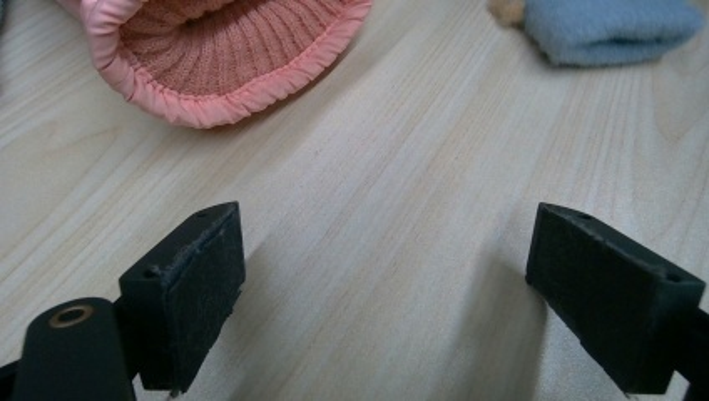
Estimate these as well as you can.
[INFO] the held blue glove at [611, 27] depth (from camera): 0.129 m
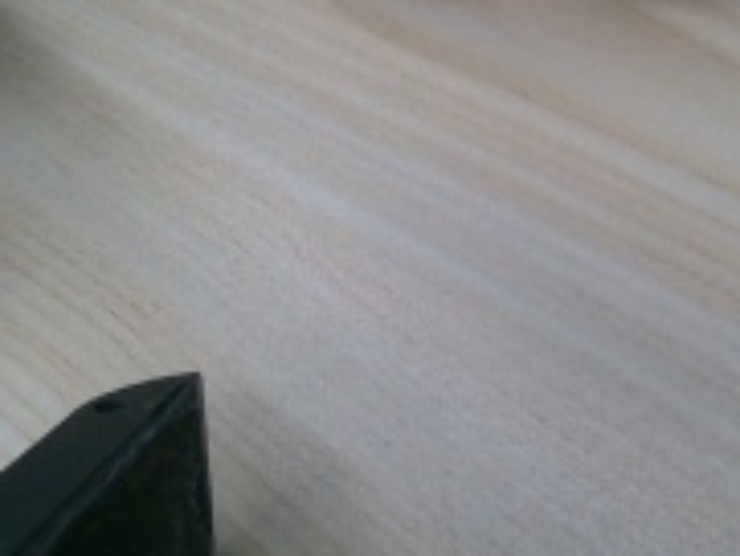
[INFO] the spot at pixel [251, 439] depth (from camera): 0.111 m
